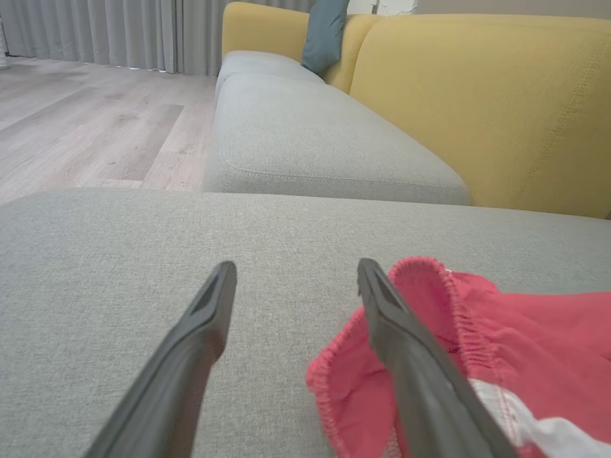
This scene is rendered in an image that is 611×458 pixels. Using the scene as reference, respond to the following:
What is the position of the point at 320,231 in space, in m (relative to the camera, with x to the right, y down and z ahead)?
(0.016, 0.003, 0.335)

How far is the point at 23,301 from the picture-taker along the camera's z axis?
0.675 feet

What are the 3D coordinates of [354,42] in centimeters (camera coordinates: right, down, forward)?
(23.7, -90.2, 153.2)

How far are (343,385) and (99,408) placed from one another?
0.431 feet

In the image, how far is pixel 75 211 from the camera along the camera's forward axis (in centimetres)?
31.6

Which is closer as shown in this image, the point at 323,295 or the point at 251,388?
the point at 251,388

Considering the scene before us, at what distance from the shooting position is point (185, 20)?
3.044 meters

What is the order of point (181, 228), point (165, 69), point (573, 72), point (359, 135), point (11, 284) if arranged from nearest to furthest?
point (11, 284), point (181, 228), point (573, 72), point (359, 135), point (165, 69)

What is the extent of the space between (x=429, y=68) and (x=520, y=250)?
0.767 meters

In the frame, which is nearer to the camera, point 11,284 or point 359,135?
point 11,284

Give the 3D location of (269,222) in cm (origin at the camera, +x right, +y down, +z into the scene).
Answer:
(-3.9, -0.7, 34.0)

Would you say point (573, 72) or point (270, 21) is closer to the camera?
point (573, 72)

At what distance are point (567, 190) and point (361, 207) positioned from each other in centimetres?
51.4

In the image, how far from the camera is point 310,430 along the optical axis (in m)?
0.164

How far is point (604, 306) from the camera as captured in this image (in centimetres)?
19.1

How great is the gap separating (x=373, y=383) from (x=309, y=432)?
4.4 cm

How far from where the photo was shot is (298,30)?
2477 mm

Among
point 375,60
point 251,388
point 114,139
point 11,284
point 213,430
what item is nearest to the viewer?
point 213,430

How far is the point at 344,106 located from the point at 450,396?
1.084 meters

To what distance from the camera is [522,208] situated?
66.1cm

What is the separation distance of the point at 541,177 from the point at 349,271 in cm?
56.8

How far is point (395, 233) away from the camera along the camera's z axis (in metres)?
0.355

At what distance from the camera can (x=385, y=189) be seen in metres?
0.620
